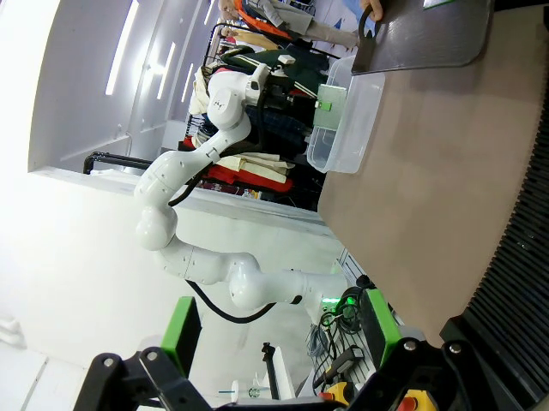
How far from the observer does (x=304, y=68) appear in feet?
5.67

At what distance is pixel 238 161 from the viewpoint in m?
1.88

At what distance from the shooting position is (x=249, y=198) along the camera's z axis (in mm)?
2432

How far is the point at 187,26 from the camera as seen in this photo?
4865mm

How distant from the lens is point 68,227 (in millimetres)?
1817

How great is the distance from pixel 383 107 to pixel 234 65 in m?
1.29

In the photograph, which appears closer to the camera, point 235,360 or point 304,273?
point 304,273

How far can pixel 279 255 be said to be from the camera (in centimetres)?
207.5

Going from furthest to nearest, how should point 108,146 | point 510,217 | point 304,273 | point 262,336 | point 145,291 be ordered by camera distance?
1. point 108,146
2. point 262,336
3. point 145,291
4. point 304,273
5. point 510,217

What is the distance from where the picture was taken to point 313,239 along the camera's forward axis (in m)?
2.07

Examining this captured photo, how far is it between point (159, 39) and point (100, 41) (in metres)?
1.77

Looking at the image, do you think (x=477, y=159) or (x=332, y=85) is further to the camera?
(x=332, y=85)

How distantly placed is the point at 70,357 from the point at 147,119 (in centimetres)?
365.6

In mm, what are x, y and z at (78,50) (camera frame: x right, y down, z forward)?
(-1555, -1273, 1859)

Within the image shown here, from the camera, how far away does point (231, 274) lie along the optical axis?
3.107 feet

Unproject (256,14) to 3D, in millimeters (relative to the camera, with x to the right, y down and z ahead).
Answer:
(-201, -2050, 2754)

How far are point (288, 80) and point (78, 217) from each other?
5.764ft

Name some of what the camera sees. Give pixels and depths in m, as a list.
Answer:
- rack [515, 256]: 0.302 m
- box [346, 129]: 0.743 m
